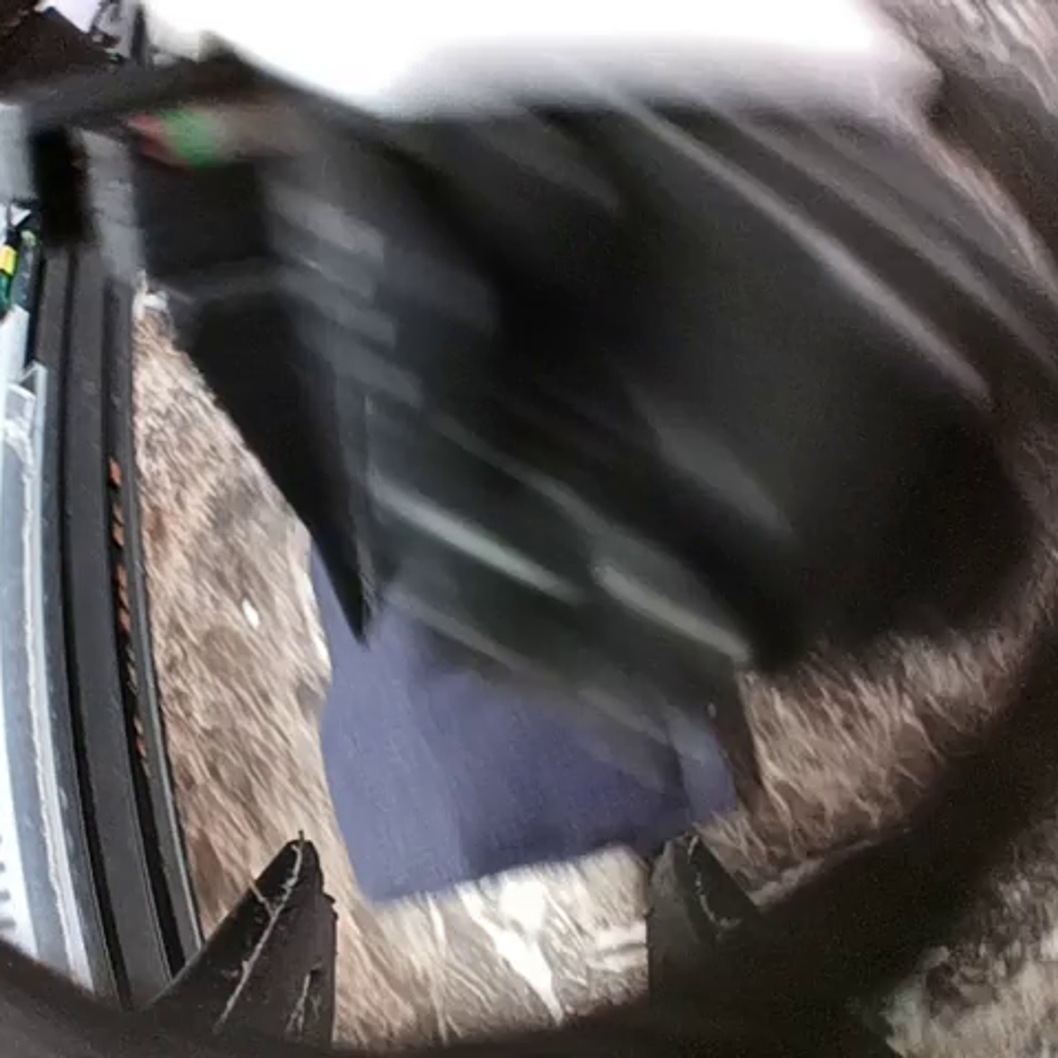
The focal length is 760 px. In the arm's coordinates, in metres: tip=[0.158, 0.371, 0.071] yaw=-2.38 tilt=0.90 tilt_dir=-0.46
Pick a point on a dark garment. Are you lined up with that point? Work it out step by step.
Dark garment: at (459, 776)
Where the gripper would land if it went straight down: (599, 878)
Offset right in the image ≈ -0.011 m
Offset up in the image ≈ 0.020 m
Image right, in the arm's axes = (cos(yaw), sin(yaw)) = (cos(-2.38), sin(-2.38)) = (-0.724, -0.690)
Image up, in the arm's axes = (-sin(yaw), cos(yaw)) = (0.690, -0.724)
Move = offset right * image right + offset up * image up = -0.011 * (-0.724, -0.690) + 0.020 * (0.690, -0.724) = (0.022, -0.007) m
Goal = tip + move = (0.158, 0.371) + (0.022, -0.007) = (0.180, 0.364) m
Distance to move = sqrt(0.022^2 + (-0.007)^2) = 0.023 m
Lined up (within 0.02 m)? 0.023 >= 0.02, so no
